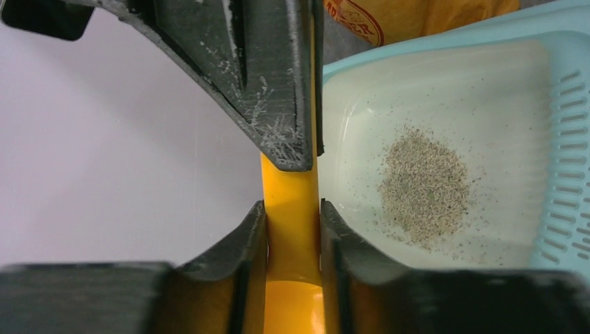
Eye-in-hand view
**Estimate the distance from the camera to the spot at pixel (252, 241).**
93 millimeters

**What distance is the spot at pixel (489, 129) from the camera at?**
417 millimeters

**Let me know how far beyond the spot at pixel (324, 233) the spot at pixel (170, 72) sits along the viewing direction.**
563 millimeters

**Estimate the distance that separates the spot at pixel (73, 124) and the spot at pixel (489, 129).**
700 millimeters

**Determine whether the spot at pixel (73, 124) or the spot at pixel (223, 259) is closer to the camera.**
the spot at pixel (223, 259)

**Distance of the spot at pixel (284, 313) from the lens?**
124 millimeters

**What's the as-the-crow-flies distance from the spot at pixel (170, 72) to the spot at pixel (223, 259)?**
694 millimeters

